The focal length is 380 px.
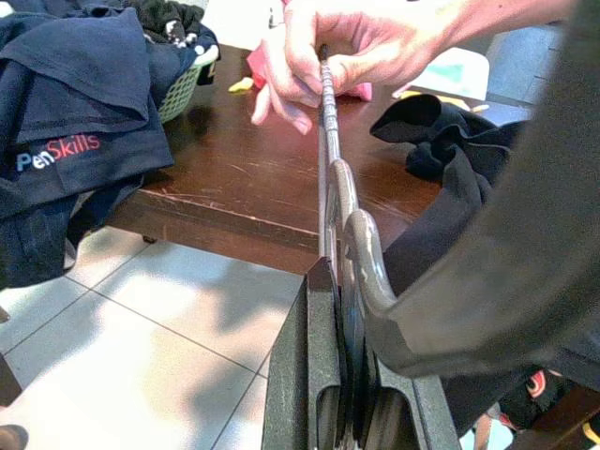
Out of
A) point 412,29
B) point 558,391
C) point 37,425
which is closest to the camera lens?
point 412,29

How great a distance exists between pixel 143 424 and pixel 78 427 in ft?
0.408

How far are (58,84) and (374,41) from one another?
0.261 metres

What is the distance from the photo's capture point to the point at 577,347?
11.20 inches

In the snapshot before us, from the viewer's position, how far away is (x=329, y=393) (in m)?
0.064

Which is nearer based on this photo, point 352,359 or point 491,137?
point 352,359

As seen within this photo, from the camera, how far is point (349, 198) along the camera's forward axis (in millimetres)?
94

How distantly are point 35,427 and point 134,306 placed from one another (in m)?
0.322

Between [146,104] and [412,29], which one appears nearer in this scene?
[412,29]

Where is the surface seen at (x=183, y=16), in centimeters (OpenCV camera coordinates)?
(-15.5, -26.4, 48.2)

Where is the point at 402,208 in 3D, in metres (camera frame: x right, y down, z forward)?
(0.107, -0.012, 0.401)

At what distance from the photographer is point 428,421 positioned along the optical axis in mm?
62

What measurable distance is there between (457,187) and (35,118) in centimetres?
40.0

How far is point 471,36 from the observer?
0.279m

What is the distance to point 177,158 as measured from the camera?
0.419 metres

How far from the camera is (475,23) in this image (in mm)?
272

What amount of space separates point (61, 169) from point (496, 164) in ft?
1.368

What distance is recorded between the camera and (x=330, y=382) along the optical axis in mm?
64

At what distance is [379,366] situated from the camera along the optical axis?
0.220 ft

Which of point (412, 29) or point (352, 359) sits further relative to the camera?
point (412, 29)

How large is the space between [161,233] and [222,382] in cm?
57.6

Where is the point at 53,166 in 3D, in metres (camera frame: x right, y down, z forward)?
(-0.218, -0.047, 0.326)

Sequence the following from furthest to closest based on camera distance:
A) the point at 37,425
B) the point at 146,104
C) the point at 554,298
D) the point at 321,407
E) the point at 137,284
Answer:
1. the point at 137,284
2. the point at 37,425
3. the point at 146,104
4. the point at 321,407
5. the point at 554,298
